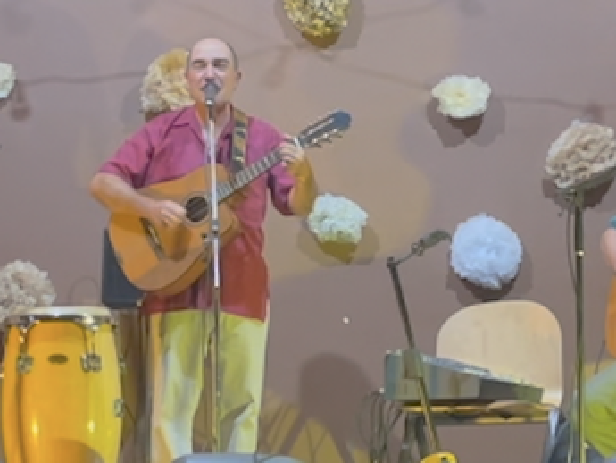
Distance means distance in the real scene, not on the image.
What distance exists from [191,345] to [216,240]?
70cm

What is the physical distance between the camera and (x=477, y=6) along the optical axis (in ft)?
18.6

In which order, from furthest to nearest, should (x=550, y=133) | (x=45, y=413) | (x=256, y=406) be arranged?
(x=550, y=133) > (x=256, y=406) > (x=45, y=413)

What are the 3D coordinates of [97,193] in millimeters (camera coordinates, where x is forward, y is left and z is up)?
(4869, 700, 125)

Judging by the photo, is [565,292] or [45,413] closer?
[45,413]

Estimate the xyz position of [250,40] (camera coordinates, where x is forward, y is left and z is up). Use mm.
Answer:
(5597, 217, 722)

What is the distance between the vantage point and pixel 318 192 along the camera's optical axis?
5.58 metres

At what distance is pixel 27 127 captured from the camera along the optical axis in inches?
216

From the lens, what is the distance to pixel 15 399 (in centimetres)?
388

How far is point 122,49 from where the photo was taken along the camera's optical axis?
5.55m

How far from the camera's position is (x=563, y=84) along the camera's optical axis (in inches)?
222

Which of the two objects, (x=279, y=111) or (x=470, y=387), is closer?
(x=470, y=387)

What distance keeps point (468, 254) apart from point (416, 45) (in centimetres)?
82

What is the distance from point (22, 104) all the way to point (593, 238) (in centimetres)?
221

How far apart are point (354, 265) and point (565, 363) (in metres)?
0.88

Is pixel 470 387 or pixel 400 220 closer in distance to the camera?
pixel 470 387

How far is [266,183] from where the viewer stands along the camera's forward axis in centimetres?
493

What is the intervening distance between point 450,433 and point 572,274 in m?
0.75

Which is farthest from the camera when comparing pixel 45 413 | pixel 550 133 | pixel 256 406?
pixel 550 133

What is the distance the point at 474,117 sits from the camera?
5.62m

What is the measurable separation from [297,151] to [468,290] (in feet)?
4.11

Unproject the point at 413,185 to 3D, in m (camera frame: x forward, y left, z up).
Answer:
(5.60, -0.40, 0.17)

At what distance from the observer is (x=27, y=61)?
551cm
